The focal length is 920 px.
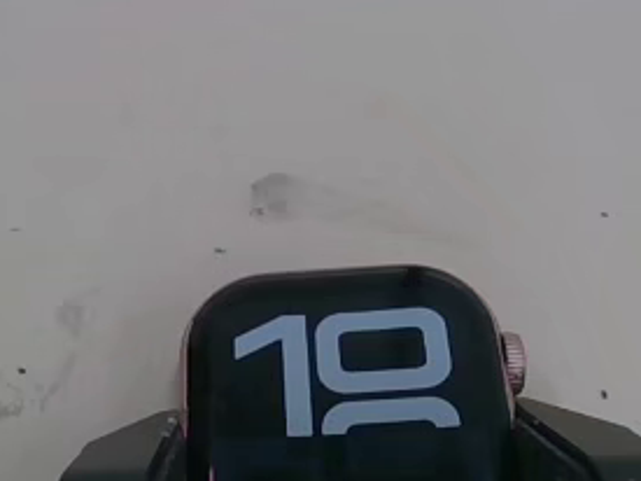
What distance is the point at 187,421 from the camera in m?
0.10

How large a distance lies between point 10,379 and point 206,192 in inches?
1.52

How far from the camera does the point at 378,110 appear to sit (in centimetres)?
14.2

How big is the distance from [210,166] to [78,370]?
3.7 cm

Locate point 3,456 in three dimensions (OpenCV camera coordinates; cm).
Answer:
(-3.9, 2.6, 10.8)

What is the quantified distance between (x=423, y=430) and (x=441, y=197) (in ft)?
0.16

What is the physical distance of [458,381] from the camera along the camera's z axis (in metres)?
0.10

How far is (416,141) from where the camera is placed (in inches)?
5.46

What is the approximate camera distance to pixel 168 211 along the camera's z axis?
13.0 cm

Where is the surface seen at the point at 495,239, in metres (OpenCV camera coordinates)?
(0.024, 0.000, 0.129)

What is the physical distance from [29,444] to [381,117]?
0.230ft

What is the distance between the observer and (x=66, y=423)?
0.364ft

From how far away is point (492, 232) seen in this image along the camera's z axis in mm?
129

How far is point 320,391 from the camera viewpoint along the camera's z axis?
95 mm

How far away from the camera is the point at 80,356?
0.381ft

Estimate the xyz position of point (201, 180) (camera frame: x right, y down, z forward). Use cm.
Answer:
(-1.7, -0.8, 13.4)
